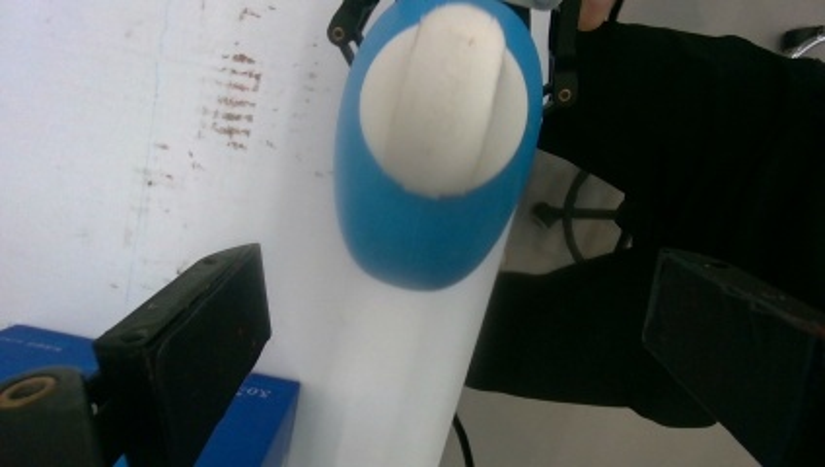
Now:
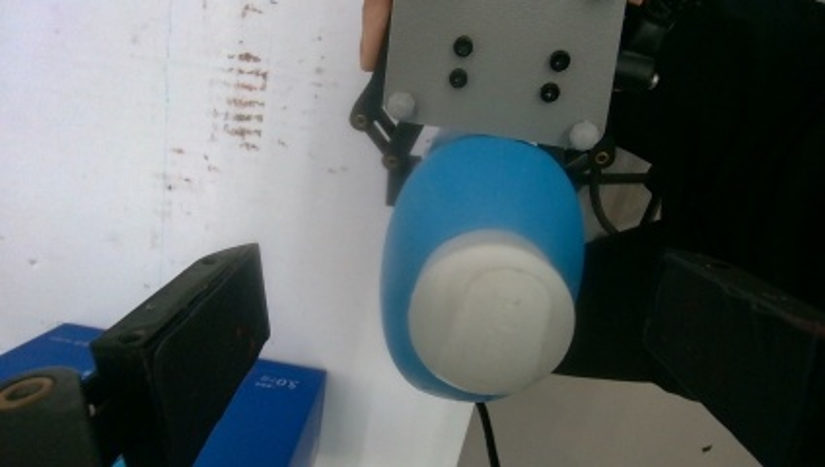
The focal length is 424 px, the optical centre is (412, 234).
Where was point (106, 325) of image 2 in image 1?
[64, 328]
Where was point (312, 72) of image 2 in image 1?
[305, 77]
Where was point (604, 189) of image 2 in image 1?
[577, 223]
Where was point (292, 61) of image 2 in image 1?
[286, 65]
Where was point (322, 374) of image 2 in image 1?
[295, 385]
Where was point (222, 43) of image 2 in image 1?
[218, 43]
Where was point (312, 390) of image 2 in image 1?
[284, 401]
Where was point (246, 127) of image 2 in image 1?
[234, 126]
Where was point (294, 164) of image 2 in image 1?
[281, 166]
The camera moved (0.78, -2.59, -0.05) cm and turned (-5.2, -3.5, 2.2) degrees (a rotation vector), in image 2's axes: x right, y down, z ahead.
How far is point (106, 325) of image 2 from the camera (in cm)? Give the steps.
In image 1: (64, 328)
Lens distortion: small
Without the rotation = (64, 328) rotated by (5.2, 3.5, -2.2) degrees = (113, 297)
Parallax in y = 297 - 325 = -28 px
Pixels from centre = 297 - 234 = 63 px
Depth = (focal length * move down - pixels from centre * move ahead) / parallax = (424 * (-2.59) - 63 * (-0.05)) / (-28) = (-1098.16 - (-3.15)) / (-28) = -1095.01 / (-28) = 39.1 cm
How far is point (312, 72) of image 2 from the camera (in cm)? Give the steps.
In image 1: (305, 77)
Lens distortion: small
Without the rotation = (305, 77) rotated by (5.2, 3.5, -2.2) degrees = (322, 38)
Parallax in y = 38 - 72 = -34 px
Pixels from centre = 38 - 234 = -196 px
Depth = (focal length * move down - pixels from centre * move ahead) / parallax = (424 * (-2.59) - (-196) * (-0.05)) / (-34) = (-1098.16 - 9.8) / (-34) = -1107.96 / (-34) = 32.6 cm
